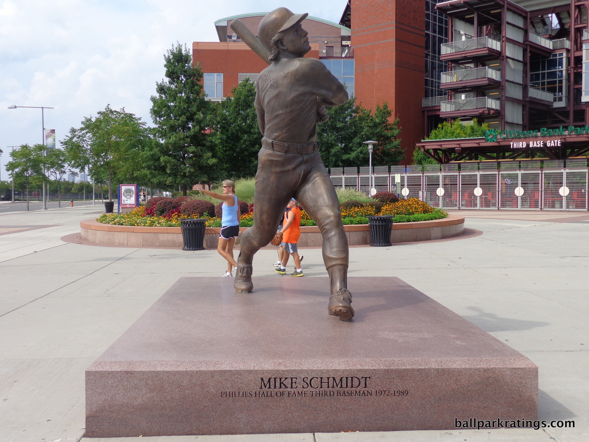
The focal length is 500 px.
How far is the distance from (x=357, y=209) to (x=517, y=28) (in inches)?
1471

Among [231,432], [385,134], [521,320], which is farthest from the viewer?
[385,134]

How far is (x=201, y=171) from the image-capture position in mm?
27891

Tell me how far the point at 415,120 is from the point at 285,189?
49416 millimetres

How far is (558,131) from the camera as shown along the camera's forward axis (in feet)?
104

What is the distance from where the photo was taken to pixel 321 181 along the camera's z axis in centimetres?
440

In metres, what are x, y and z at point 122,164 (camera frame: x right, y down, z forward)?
(-11.88, -3.92, 34.38)

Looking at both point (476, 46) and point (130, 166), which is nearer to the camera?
point (130, 166)

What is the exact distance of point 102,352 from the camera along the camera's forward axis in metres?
4.73

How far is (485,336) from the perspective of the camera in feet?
11.9

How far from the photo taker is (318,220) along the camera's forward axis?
432 centimetres

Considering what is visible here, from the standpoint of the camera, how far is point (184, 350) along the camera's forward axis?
3328mm

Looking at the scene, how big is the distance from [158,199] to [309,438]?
14.3 m

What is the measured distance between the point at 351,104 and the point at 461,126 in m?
9.99

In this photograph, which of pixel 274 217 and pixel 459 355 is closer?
pixel 459 355

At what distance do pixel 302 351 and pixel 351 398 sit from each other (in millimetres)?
432

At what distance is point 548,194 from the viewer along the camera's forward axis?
29750 mm

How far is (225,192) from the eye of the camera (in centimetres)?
852

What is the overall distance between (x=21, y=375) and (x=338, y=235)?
284cm

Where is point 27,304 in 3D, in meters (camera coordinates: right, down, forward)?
(-3.60, 1.12, 6.73)

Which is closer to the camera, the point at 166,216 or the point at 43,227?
the point at 166,216

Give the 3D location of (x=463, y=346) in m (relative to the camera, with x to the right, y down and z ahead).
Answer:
(1.14, 0.85, 3.37)

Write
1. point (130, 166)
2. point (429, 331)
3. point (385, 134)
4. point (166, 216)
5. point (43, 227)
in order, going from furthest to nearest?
1. point (385, 134)
2. point (130, 166)
3. point (43, 227)
4. point (166, 216)
5. point (429, 331)
